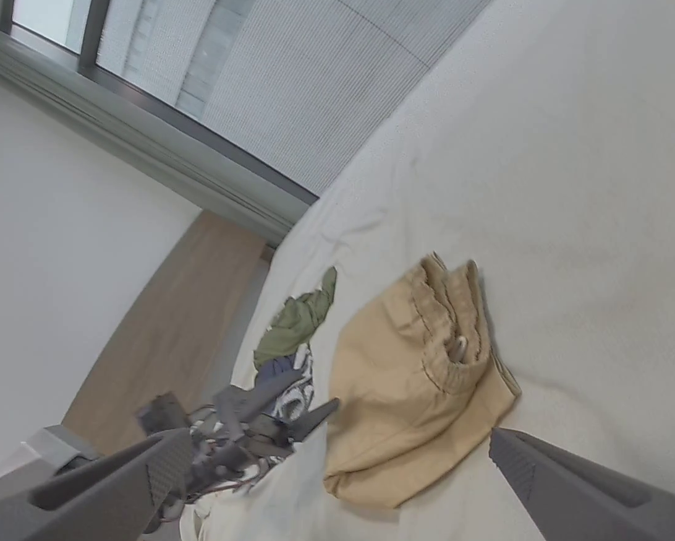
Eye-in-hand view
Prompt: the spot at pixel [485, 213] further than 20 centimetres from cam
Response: yes

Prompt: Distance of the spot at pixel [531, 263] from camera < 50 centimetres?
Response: yes

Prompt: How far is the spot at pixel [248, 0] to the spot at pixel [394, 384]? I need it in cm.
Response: Around 168.8 centimetres, point to point.

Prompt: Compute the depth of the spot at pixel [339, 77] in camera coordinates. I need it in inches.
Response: Its depth is about 54.9 inches.

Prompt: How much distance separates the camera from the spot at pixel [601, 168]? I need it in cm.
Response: It's roughly 24.1 centimetres from the lens.

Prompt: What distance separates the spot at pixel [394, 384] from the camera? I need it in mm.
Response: About 292 millimetres from the camera.

